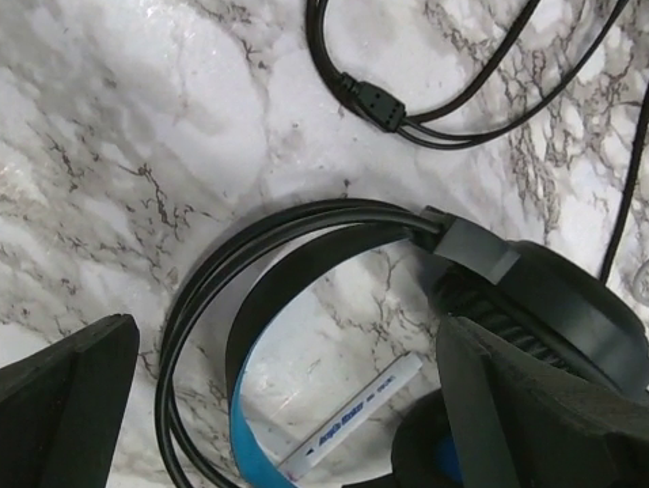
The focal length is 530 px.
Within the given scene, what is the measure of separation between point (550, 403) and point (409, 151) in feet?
0.629

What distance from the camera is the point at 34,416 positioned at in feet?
0.295

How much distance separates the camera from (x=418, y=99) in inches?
10.05

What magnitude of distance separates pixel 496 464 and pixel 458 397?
0.084 ft

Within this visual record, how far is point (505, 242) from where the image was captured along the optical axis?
231 millimetres

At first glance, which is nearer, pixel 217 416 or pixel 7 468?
pixel 7 468

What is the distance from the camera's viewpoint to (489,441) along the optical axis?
0.105 metres

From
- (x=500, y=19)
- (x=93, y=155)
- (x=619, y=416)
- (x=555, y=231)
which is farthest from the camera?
(x=555, y=231)

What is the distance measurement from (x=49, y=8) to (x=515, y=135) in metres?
0.220

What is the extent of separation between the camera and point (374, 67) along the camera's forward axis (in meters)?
0.243

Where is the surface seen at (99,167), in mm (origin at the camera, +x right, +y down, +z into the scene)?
(-92, -31, 215)

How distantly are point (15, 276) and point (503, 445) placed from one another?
0.661 feet

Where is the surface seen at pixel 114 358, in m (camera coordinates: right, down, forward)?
(-0.052, 0.028, 0.129)

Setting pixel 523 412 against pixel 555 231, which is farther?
pixel 555 231

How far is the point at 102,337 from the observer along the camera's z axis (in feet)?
0.396

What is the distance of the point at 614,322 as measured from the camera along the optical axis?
0.224 meters

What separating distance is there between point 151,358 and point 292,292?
78 millimetres

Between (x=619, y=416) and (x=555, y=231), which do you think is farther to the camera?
(x=555, y=231)

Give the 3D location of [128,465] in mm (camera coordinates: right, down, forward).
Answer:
(-99, 112, 262)

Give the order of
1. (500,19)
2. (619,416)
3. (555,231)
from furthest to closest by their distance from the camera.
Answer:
1. (555,231)
2. (500,19)
3. (619,416)

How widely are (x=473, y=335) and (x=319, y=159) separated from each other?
143mm

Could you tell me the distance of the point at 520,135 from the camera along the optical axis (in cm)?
28.2

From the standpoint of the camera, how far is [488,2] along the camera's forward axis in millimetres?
252
